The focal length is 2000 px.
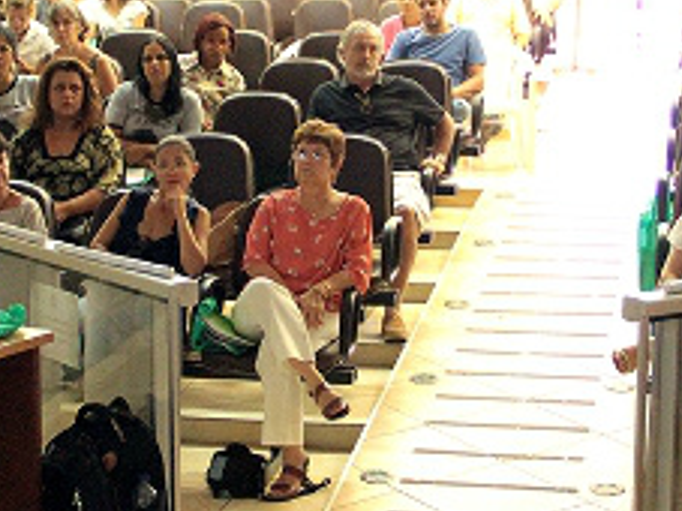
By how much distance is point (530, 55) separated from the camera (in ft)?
44.4

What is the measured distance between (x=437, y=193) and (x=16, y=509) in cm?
538

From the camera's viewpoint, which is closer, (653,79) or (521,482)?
(521,482)

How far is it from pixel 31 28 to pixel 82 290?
677 cm

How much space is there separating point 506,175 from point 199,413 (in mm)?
5120

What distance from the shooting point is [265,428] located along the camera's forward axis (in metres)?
6.52

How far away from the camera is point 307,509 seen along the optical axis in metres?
6.32

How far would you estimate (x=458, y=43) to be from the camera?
10.8m

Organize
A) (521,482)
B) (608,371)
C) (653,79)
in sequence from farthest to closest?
(653,79), (608,371), (521,482)

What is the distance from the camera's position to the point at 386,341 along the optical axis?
786 cm

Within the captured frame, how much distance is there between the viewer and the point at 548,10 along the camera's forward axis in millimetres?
15642

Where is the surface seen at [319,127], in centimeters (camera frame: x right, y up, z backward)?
(-7, 44, -687)

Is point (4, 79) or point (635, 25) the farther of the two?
point (635, 25)

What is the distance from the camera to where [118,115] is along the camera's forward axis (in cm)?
855

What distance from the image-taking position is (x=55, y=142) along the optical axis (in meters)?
7.71

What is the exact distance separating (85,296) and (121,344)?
0.16 m

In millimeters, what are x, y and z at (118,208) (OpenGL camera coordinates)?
(-758, 158, -6863)

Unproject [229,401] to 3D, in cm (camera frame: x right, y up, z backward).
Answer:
(-40, -53, -722)

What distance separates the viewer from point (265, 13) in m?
13.9

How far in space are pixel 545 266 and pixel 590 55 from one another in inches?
398

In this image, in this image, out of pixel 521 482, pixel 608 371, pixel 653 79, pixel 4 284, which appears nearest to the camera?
pixel 4 284

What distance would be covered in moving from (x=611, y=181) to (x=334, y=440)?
497cm

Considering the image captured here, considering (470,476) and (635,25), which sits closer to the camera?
(470,476)
